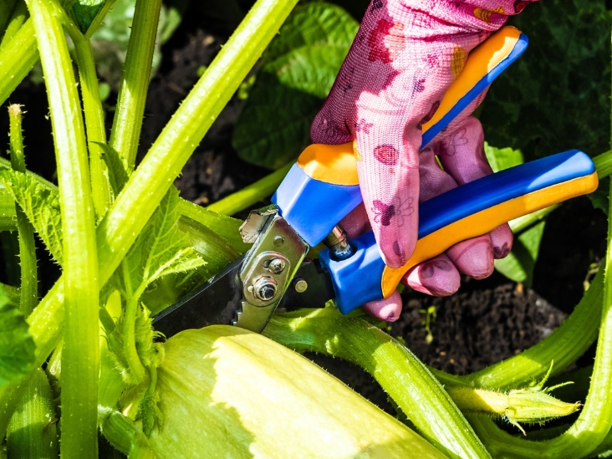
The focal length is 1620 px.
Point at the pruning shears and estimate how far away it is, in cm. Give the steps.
Location: (340, 193)
Opposite edges: (157, 328), (578, 151)
Size in pixels = √((578 − 157)² + (328 − 151)²) = 457 px
Physical size ≈ 21.4 cm
Depth = focal length × physical size / size in pixels = 1620 × 21.4 / 457 = 75.9 cm
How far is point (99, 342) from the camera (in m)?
0.68
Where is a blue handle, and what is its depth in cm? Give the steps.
Location: (450, 217)
Opposite edges: (334, 285), (581, 153)
Size in pixels = √((581 − 334)² + (285 − 153)²) = 280 px
Physical size ≈ 13.2 cm
Depth = focal length × physical size / size in pixels = 1620 × 13.2 / 280 = 76.4 cm
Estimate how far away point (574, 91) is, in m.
0.90
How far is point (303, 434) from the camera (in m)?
0.72
